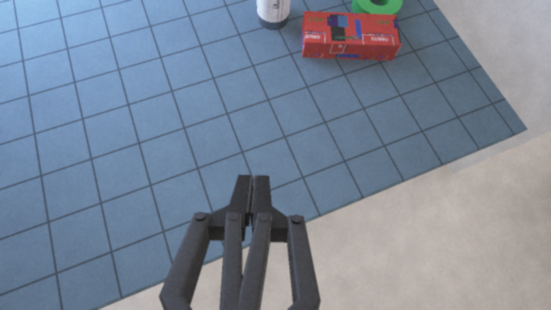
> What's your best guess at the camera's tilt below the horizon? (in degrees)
70
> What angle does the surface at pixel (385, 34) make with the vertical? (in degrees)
90
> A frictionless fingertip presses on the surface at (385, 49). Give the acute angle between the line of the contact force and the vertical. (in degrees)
88
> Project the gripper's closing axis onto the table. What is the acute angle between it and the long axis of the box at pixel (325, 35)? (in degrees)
1
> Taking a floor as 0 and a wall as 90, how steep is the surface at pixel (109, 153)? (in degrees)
0
